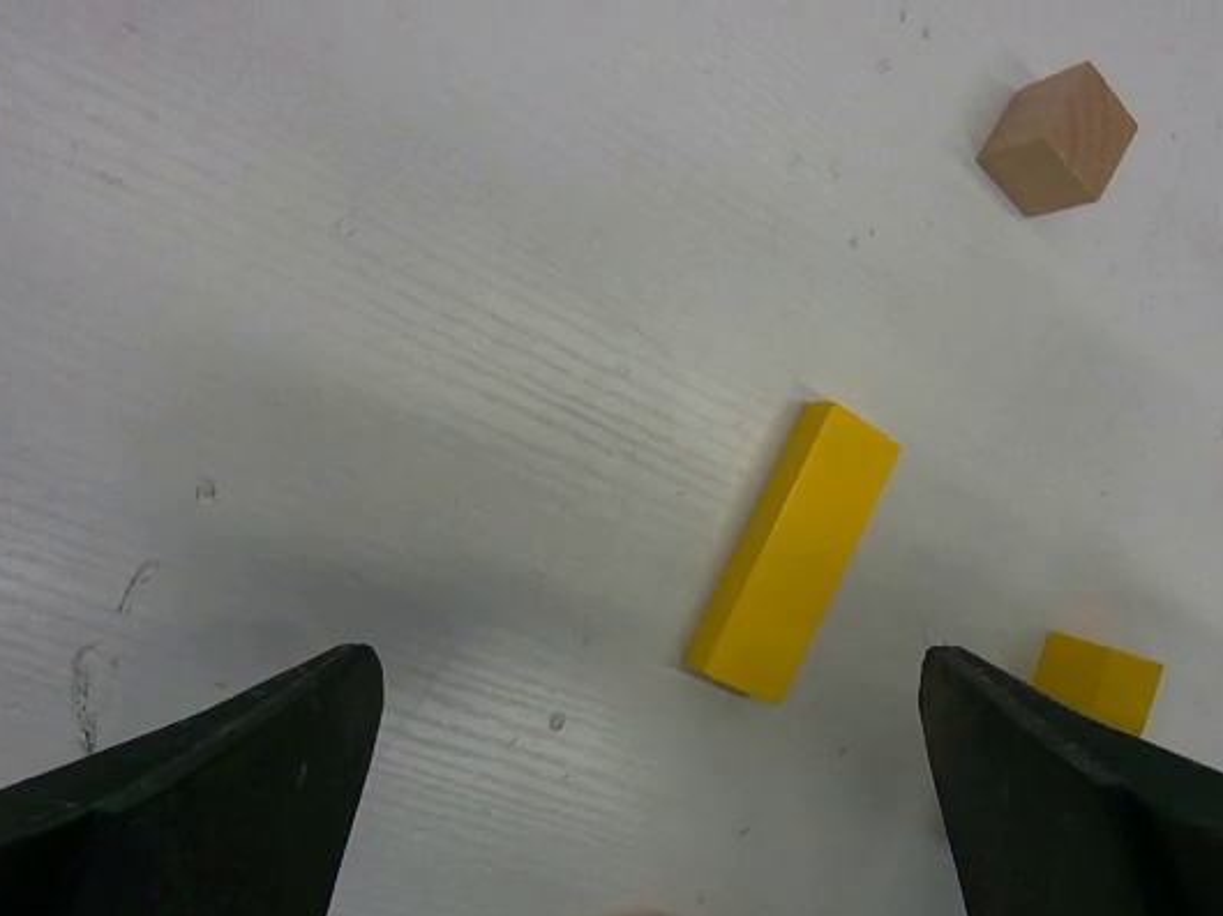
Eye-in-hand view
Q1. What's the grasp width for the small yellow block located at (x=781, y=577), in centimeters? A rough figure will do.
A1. 3 centimeters.

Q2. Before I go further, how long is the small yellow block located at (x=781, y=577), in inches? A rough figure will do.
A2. 3 inches.

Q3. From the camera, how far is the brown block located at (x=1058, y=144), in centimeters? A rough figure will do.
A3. 23 centimeters.

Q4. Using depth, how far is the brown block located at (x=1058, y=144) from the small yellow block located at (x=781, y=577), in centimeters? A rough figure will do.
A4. 13 centimeters.

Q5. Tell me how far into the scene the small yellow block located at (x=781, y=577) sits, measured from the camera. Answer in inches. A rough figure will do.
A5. 9 inches.

